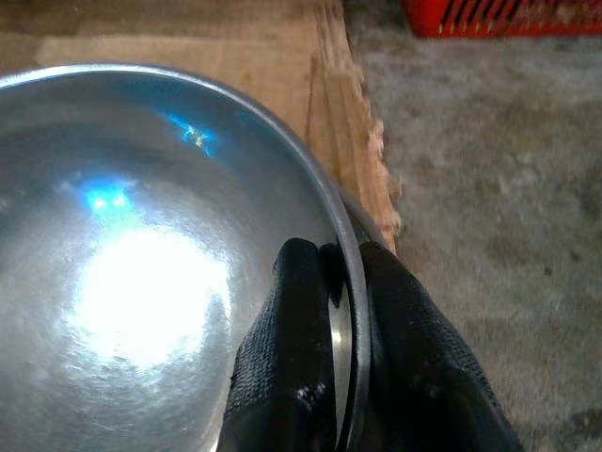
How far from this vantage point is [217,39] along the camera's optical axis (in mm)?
259

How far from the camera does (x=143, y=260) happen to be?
12.8 cm

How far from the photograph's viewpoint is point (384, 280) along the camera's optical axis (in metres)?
0.08

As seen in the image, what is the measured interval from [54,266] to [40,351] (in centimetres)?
2.8

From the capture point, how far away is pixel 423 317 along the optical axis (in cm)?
6.6

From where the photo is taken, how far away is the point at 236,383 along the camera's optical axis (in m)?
0.06

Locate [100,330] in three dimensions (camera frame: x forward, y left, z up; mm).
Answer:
(119, 63, -34)

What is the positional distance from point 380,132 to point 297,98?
0.05 meters

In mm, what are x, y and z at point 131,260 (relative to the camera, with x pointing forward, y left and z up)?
(129, 58, -13)

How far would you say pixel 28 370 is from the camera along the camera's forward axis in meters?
0.11

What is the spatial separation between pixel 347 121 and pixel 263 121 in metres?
0.12

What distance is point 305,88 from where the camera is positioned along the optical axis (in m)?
0.23

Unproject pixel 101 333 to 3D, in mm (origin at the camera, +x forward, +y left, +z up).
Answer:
(119, 63, -35)

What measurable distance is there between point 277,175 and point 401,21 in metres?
0.24

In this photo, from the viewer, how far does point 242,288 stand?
0.12 metres

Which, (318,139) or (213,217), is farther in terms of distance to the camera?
(318,139)

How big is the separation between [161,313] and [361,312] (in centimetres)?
7.4

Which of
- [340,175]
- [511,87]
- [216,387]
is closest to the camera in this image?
[216,387]

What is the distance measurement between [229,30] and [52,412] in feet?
0.81

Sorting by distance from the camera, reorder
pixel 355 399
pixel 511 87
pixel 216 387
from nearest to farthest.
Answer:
pixel 355 399 < pixel 216 387 < pixel 511 87

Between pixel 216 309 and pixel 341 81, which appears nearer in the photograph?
pixel 216 309

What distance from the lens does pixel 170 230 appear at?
0.13m

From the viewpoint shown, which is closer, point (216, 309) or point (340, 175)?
point (216, 309)
